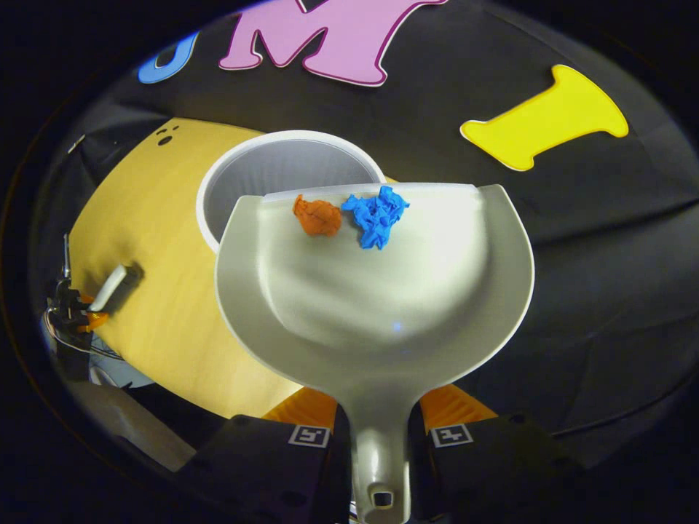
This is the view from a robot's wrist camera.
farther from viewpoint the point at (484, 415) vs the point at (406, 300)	the point at (406, 300)
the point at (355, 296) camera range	16.3 centimeters
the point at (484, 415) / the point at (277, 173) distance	38.3 centimeters
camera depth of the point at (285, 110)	37.5 centimeters
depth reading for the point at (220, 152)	51.3 centimeters
